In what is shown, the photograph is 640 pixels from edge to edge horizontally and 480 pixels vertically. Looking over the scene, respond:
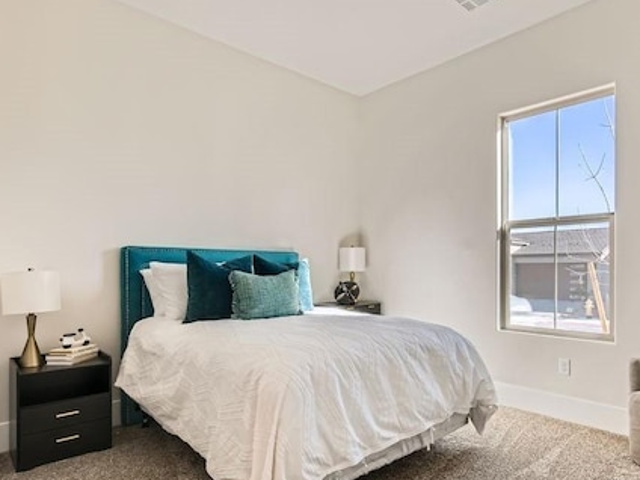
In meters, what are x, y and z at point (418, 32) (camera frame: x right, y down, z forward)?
(0.81, -1.66, 3.56)

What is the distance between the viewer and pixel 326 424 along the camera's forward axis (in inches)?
70.0

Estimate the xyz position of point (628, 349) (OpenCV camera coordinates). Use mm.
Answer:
(2066, 730, 2666)

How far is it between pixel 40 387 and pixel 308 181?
9.00ft

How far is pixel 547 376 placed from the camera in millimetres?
3091

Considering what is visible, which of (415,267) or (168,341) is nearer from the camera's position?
(168,341)

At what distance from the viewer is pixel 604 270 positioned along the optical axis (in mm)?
2898

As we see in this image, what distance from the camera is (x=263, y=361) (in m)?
1.84

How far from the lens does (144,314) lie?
10.8 ft

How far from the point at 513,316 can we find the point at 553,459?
131cm

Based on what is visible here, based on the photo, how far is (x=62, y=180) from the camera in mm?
3154

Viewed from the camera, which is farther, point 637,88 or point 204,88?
point 204,88

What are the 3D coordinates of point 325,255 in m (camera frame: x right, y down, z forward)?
(0.07, 0.17, 4.57)

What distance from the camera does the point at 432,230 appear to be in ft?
13.3

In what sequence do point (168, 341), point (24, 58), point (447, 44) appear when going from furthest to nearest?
point (447, 44) > point (24, 58) > point (168, 341)

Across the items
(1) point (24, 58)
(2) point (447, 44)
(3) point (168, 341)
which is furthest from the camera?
(2) point (447, 44)

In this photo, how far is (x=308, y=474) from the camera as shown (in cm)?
166

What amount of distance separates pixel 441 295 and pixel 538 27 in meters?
2.29

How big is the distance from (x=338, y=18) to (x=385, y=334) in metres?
2.48

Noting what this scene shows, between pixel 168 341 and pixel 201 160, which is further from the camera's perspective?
pixel 201 160

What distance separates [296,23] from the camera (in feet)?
11.7

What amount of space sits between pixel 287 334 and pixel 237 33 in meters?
2.68

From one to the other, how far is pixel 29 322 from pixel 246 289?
124 centimetres
